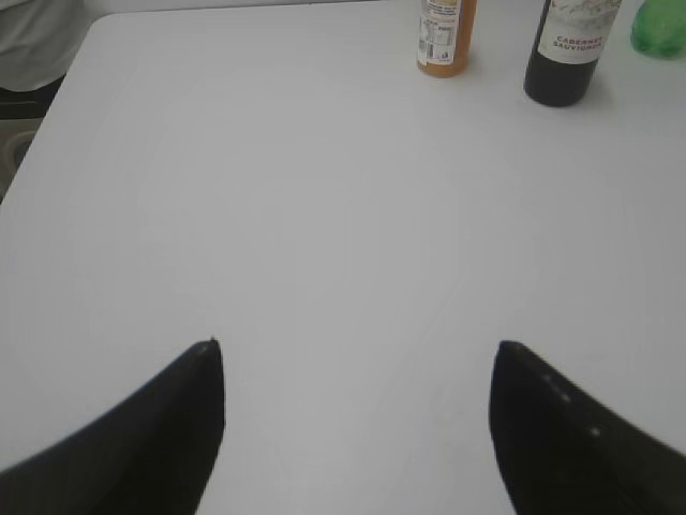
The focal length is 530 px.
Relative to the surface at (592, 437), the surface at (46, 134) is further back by 38.5 cm.
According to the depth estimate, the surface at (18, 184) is 42.7 cm from the camera.
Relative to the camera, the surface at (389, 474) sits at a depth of 28.7 cm.
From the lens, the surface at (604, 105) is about 47.9 cm away.
